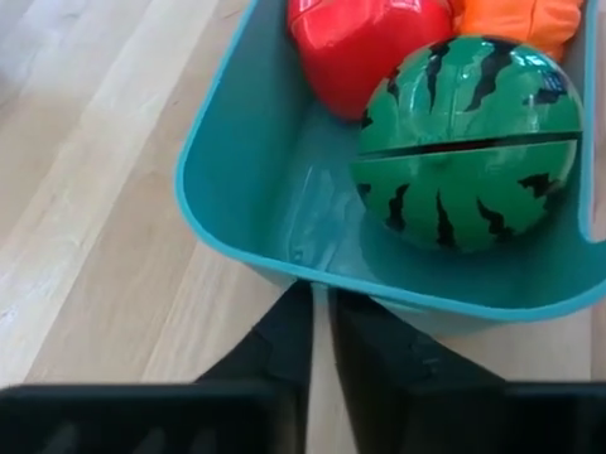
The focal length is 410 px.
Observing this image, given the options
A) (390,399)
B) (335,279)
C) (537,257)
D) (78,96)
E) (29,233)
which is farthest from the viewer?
(78,96)

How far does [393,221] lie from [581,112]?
0.184 feet

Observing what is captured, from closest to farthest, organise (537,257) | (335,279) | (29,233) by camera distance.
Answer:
1. (335,279)
2. (537,257)
3. (29,233)

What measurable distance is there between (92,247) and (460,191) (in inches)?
6.12

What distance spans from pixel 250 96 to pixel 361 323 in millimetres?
90

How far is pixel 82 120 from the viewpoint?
21.9 centimetres

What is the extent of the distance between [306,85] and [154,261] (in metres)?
0.10

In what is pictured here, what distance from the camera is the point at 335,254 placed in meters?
0.15

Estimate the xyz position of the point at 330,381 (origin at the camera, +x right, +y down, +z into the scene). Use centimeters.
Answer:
(0.9, 5.3, 14.1)

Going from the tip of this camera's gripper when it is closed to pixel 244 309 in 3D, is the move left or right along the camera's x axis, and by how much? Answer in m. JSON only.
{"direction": "left", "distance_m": 0.028}

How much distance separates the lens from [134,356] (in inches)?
6.11

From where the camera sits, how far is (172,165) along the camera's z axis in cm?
19.5

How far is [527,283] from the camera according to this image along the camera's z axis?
131mm

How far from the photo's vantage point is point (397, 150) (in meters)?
0.12

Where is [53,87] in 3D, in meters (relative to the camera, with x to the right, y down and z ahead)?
(-0.148, -0.083, 0.236)

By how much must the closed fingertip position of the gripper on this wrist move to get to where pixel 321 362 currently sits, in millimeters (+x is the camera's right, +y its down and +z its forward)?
(1, 28, 34)

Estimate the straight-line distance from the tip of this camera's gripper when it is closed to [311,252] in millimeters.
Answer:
49

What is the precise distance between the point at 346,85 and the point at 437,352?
108 millimetres

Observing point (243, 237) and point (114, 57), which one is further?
point (114, 57)

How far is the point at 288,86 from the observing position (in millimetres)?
162

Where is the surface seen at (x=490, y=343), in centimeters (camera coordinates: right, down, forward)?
(6.3, 3.9, 13.9)

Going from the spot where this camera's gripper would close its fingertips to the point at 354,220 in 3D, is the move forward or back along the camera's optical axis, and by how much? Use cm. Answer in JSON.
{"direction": "forward", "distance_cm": 4.9}

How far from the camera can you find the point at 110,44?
9.65 inches

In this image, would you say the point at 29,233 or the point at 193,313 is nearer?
the point at 193,313

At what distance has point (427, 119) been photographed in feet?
0.37

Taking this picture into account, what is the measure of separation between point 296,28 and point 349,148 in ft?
0.17
